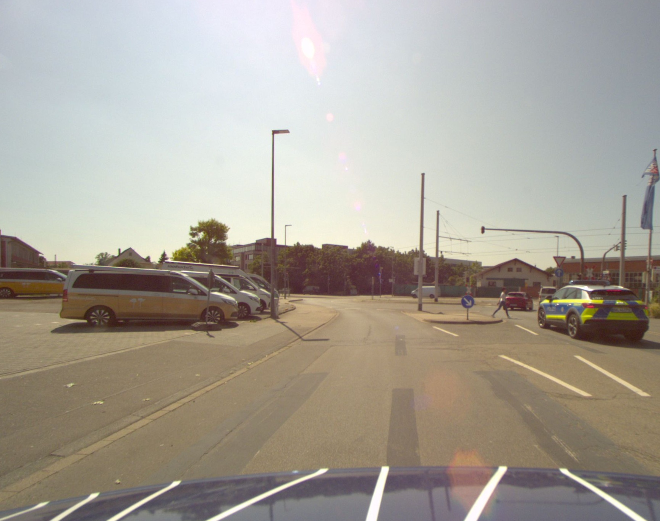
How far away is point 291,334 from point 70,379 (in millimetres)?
6863

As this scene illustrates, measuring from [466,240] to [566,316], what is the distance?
104 ft

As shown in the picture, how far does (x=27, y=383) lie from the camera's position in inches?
250

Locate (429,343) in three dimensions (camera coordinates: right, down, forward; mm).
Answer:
(3059, 2475, 9896)

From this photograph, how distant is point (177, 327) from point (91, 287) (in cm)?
275

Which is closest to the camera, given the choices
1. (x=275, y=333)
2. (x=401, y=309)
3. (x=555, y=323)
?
(x=555, y=323)

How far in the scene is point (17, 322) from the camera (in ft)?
45.7

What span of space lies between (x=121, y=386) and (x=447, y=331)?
9819 millimetres

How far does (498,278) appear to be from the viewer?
209 ft

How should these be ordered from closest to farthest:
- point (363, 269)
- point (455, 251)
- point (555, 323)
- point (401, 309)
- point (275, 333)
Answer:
point (555, 323) → point (275, 333) → point (401, 309) → point (455, 251) → point (363, 269)

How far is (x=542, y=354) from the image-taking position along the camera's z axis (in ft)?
24.3

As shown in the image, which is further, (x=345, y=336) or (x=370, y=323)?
(x=370, y=323)

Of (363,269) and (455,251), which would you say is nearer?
(455,251)

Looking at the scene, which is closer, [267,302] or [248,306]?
[248,306]

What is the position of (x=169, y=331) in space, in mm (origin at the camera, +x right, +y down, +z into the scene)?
(-5105, 2403, 12311)

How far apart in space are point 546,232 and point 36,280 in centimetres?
3712

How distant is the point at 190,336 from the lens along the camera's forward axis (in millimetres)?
11448

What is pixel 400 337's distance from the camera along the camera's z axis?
11190 mm

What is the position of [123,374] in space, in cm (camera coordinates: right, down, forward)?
(-373, 216, 704)

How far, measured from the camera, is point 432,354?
824 cm

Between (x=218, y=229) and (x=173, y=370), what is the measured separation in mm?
62271

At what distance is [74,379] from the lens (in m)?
6.66

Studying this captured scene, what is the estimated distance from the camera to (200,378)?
6951 mm
